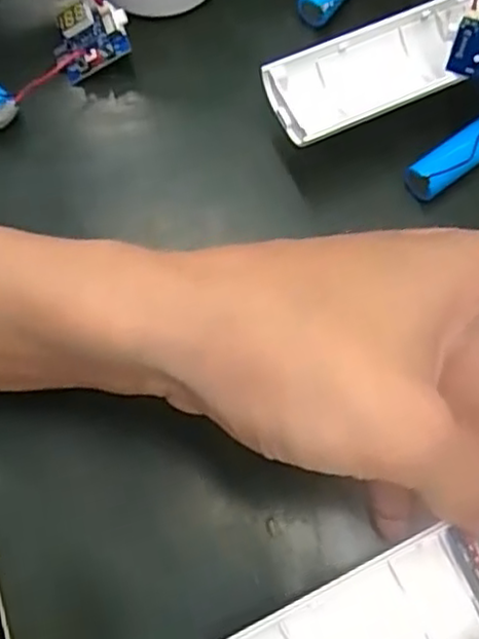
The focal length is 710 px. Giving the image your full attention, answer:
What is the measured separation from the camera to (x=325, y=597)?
20.6 cm

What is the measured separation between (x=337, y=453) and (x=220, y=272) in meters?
0.048

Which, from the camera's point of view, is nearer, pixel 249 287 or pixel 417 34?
pixel 249 287

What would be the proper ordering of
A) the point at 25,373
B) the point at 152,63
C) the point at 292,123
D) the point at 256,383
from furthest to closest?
the point at 152,63
the point at 292,123
the point at 25,373
the point at 256,383

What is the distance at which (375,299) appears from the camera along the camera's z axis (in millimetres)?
160

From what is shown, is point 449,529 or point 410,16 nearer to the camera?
point 449,529

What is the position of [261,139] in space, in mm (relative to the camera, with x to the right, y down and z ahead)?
(9, -73, 283)

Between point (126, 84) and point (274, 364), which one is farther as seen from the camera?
point (126, 84)

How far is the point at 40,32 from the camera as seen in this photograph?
308 millimetres

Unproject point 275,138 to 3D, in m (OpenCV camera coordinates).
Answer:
(0.015, -0.074, 0.283)

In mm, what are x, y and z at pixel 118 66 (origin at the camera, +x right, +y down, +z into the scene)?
(-47, -99, 274)

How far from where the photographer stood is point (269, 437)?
156 mm

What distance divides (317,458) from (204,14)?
0.212m

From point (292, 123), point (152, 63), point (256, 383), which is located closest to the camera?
point (256, 383)

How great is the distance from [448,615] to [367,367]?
0.091 meters

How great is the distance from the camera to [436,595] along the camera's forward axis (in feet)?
0.661

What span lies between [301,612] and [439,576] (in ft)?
0.132

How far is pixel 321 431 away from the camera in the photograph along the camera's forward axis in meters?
0.152

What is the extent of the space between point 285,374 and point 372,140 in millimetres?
165

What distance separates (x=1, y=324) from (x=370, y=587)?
12.4 centimetres

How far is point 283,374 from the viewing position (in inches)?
6.02

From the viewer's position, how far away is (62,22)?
0.269 m

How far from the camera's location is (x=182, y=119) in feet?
0.907
